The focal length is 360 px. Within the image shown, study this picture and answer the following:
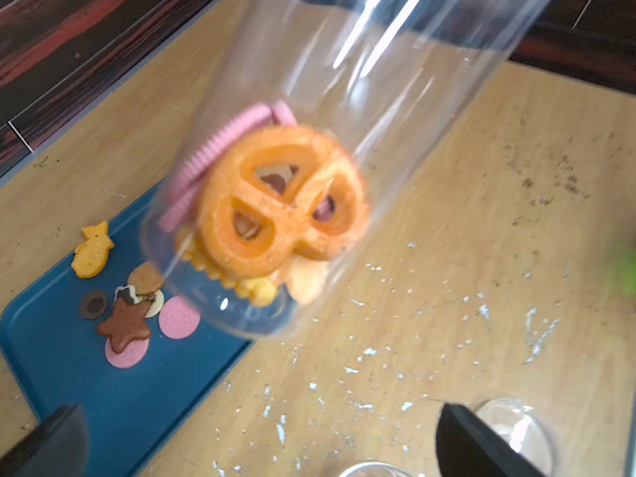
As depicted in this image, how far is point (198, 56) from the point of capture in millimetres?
560

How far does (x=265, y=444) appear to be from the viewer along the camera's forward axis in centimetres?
31.4

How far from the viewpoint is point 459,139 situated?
1.619 feet

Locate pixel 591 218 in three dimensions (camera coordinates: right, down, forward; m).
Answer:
(0.283, -0.022, 0.445)

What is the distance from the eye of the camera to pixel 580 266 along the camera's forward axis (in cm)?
41.6

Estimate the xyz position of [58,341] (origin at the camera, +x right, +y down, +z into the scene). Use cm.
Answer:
(-26.1, 9.8, 33.3)

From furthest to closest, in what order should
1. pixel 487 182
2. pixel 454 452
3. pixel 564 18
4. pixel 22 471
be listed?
pixel 564 18, pixel 487 182, pixel 454 452, pixel 22 471

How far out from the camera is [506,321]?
1.254 feet

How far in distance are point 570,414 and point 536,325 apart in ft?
0.23

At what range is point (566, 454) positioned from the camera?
1.094 ft

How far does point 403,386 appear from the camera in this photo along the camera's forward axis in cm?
34.7

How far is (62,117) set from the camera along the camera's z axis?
0.49 metres

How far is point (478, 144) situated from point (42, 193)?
55.9 centimetres

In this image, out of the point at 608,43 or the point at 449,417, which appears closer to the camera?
the point at 449,417

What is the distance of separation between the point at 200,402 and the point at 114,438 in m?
0.08

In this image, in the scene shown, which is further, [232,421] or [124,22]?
[124,22]

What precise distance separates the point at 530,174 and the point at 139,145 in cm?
49.0

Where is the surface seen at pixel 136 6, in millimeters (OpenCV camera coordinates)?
(-295, -353, 532)

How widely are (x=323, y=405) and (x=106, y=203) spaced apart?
13.00 inches

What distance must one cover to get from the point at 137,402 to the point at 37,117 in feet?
1.35

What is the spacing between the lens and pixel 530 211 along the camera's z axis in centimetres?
44.5

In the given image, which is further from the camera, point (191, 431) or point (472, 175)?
point (472, 175)

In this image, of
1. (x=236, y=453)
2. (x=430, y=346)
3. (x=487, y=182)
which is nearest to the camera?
(x=236, y=453)
